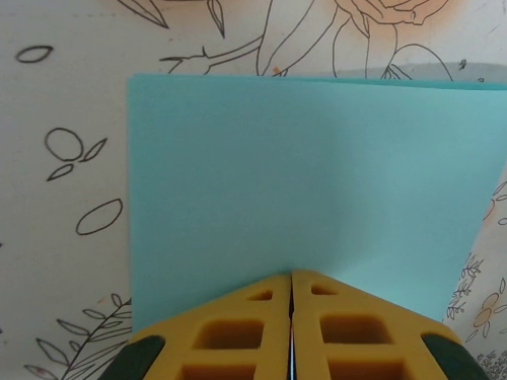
The left/right gap between the gripper fingers and the blue paper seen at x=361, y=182 measures 1.5 centimetres to the right.
In the wrist view, the vertical jog that puts the tool tip in line with the blue paper is 2.6 centimetres up.
The blue paper has a depth from the camera of 8.8 centimetres.
